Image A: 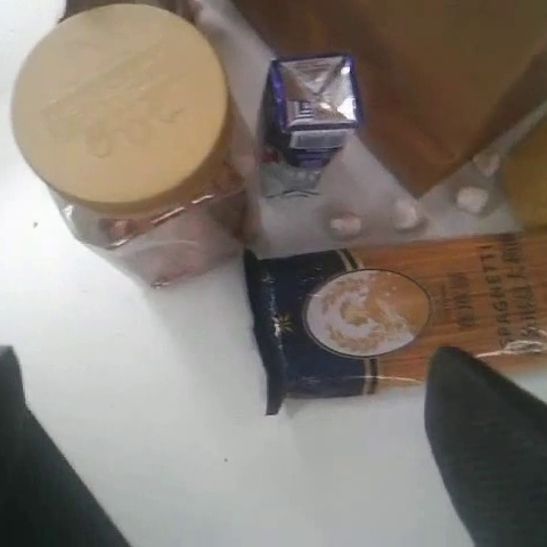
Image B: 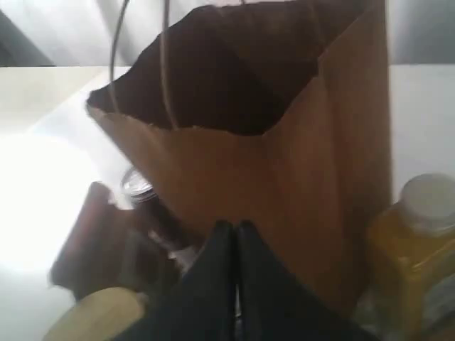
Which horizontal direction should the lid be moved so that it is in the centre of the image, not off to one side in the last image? Left.
